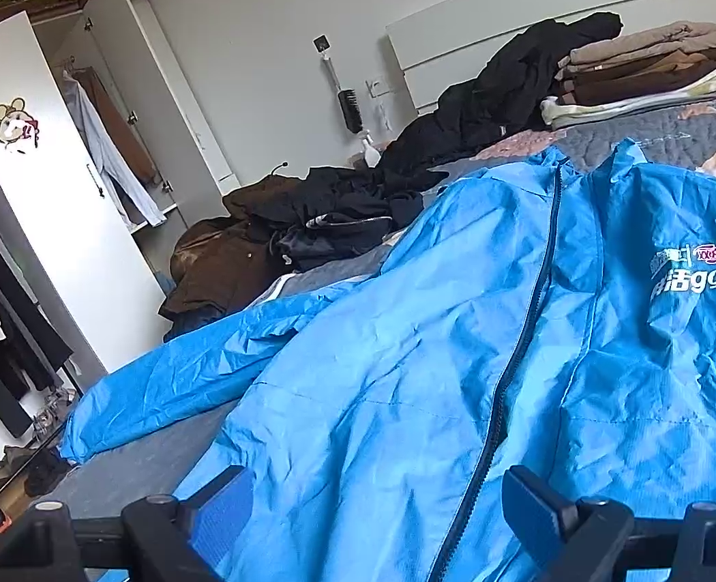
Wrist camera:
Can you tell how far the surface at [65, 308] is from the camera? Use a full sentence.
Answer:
The estimated depth of the surface at [65, 308] from the camera is 1.76m.
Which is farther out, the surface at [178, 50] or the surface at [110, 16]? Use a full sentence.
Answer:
Of the pair the surface at [178, 50] and the surface at [110, 16], the one farther out is the surface at [178, 50].
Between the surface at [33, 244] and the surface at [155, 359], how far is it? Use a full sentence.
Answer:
The 3D distance between the surface at [155, 359] and the surface at [33, 244] comes to 1.43m.
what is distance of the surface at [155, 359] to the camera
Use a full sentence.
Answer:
The estimated depth of the surface at [155, 359] from the camera is 0.66m.
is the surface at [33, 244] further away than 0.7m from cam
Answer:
Yes.
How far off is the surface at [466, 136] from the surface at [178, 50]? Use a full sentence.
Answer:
Taking depth into account, the surface at [178, 50] and the surface at [466, 136] are 1.79m apart.
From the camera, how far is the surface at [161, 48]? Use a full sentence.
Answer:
The camera sees the surface at [161, 48] at a depth of 2.31m.
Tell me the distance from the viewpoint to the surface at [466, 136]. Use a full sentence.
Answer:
The estimated depth of the surface at [466, 136] from the camera is 1.37m.
